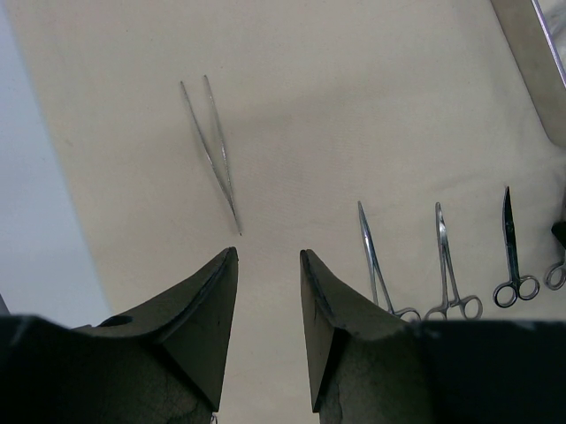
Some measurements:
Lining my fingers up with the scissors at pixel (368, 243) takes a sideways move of 3.4 inches right.
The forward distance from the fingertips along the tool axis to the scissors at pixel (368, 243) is 4.4 inches.
